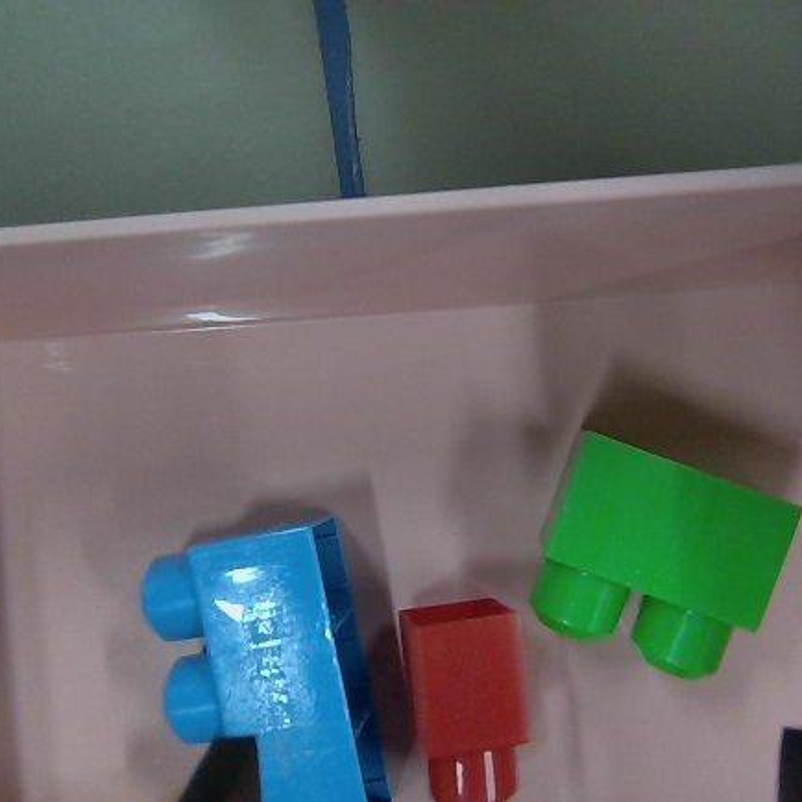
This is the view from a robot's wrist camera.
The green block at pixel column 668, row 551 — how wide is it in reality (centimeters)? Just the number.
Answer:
6.4
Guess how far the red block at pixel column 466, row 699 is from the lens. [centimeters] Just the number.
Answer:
24.3
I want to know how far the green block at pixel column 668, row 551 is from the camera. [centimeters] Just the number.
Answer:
23.8
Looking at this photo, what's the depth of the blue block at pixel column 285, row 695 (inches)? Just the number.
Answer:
9.6
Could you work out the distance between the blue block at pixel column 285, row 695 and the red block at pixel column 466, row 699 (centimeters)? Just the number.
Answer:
5.2
